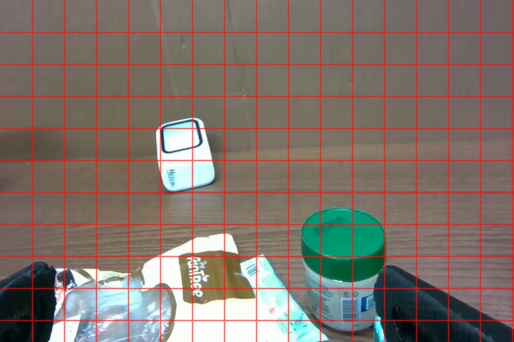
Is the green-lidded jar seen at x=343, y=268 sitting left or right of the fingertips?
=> right
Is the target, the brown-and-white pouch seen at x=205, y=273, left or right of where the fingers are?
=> left
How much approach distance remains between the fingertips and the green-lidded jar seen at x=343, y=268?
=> around 11.0 centimeters
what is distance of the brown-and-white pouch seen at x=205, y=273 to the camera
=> around 30.2 centimeters
